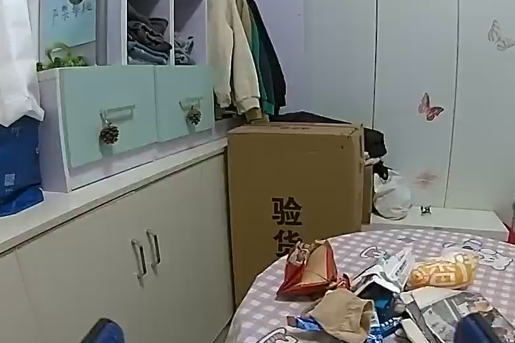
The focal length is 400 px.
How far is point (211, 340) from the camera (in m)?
1.43
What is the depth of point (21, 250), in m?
0.61
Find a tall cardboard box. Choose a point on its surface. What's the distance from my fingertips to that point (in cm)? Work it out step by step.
Where the fingertips would meet: at (284, 312), depth ≈ 13.1 cm
Tall cardboard box: at (296, 178), depth ≈ 134.5 cm
Forward = object depth - fingertip depth = 134.5 - 13.1 = 121.4 cm
Right of the fingertips ≈ 3.7 cm
Down from the fingertips ≈ -13.0 cm
Distance = √(forward² + right² + down²) = √(121.4² + 3.7² + (-13.0)²) = 122.2 cm
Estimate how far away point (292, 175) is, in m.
1.35
